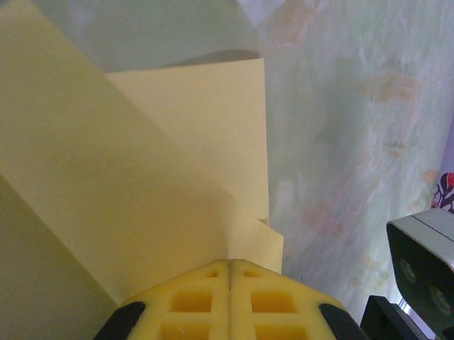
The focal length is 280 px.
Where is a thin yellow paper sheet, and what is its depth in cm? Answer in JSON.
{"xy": [126, 198], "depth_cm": 6.3}
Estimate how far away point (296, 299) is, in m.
0.066
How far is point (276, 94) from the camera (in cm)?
9.7
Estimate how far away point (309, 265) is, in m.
0.150
